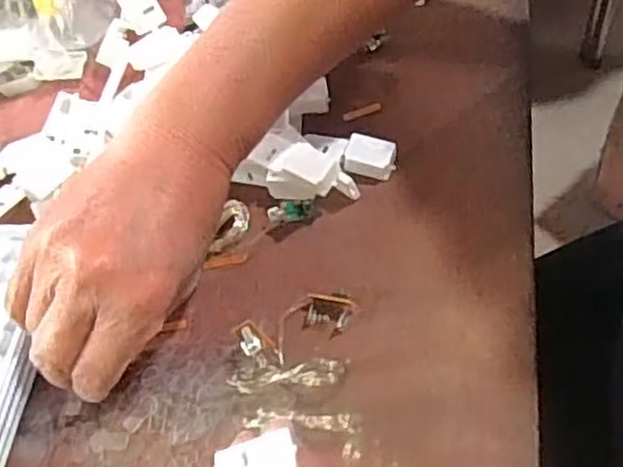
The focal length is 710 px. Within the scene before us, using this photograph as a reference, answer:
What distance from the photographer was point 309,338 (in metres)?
0.342

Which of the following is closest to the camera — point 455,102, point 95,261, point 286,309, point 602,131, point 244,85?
point 95,261

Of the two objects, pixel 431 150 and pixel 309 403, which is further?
pixel 431 150

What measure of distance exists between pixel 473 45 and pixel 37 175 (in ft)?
0.860

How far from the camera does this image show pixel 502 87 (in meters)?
0.389

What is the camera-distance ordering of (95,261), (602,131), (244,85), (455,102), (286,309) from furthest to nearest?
(602,131) > (455,102) > (286,309) > (244,85) > (95,261)

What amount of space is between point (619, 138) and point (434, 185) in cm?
67.8

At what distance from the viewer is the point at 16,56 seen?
41.2cm

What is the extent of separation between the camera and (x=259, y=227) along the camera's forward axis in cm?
37.4

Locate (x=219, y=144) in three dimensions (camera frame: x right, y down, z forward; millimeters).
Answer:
(-41, -40, 318)

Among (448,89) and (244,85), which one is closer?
(244,85)

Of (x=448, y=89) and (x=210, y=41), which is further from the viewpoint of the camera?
(x=448, y=89)

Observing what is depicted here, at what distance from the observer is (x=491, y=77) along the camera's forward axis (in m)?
0.395

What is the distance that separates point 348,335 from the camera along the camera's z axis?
338mm

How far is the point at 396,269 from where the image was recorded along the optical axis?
0.348 m

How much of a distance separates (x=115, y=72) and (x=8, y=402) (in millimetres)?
184

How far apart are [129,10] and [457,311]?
25.4cm

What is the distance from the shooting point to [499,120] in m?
0.379

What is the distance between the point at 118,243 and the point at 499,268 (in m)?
0.173

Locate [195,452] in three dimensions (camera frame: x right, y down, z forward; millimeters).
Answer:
(-50, 95, 327)

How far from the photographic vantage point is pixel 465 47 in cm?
41.2

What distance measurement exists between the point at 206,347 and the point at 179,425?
0.036 m

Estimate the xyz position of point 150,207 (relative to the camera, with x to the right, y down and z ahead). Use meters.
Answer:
(-0.067, -0.012, 0.303)
